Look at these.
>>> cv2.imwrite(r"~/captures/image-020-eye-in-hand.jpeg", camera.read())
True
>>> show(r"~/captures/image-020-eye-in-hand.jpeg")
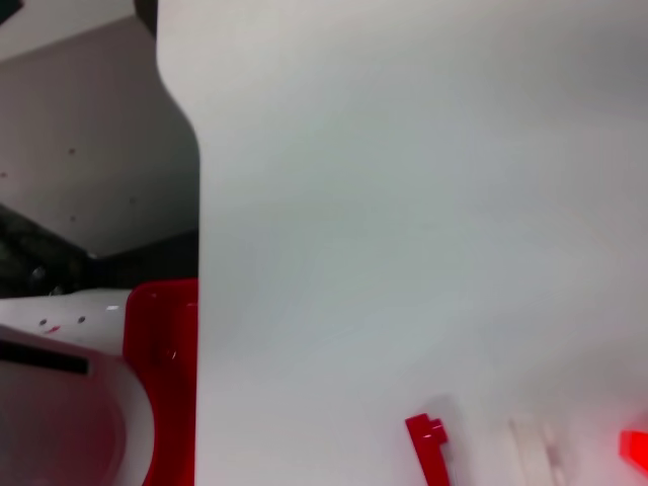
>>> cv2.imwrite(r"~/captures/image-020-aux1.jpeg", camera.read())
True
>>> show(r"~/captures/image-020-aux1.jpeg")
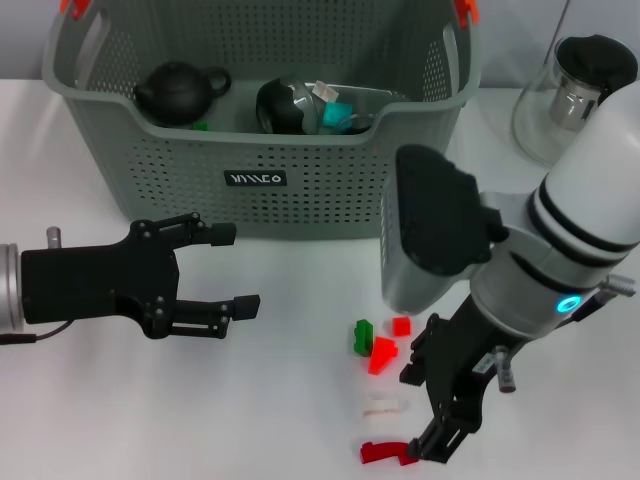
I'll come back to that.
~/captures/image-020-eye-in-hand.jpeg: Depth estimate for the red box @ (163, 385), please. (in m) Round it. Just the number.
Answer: 0.74
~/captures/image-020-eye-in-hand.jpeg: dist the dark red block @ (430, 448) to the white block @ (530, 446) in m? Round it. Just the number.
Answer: 0.04
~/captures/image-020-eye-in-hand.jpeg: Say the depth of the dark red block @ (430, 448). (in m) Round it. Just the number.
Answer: 0.23
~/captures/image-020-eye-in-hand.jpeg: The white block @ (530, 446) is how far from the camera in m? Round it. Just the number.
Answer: 0.23
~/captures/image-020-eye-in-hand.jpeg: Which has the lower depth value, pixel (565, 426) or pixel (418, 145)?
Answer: pixel (565, 426)
